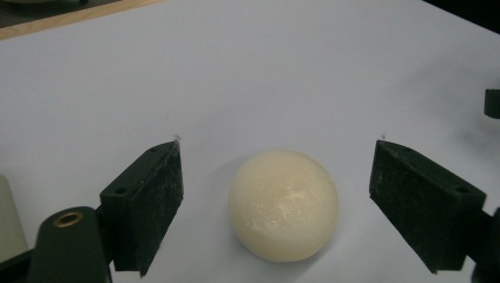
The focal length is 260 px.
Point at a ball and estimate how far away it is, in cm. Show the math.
Location: (283, 204)
Edges: (284, 150), (284, 262)
Apparent size = 262 − 150 = 112 px
Actual size ≈ 6.5 cm
Depth = focal length × actual size ÷ apparent size = 260 × 6.5 ÷ 112 = 15.1 cm
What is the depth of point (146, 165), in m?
0.081
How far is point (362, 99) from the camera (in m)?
0.246
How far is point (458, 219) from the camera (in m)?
0.064
